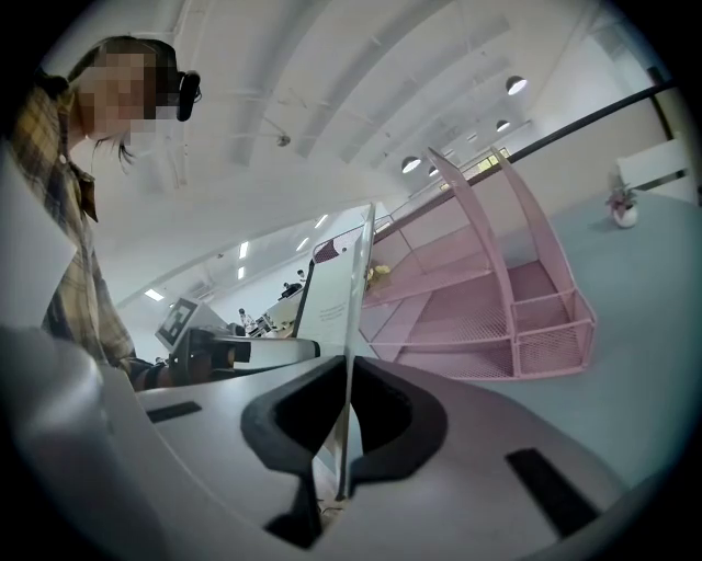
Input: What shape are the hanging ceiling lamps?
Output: Dome-shaped
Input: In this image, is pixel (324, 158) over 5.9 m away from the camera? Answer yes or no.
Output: no
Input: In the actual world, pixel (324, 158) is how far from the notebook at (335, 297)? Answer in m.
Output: 4.3
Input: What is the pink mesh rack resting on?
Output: The blue-green tabletop
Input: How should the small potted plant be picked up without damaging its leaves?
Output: Grip it by the pot
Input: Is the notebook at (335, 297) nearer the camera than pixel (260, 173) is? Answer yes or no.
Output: yes
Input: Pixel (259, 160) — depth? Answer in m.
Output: 2.4
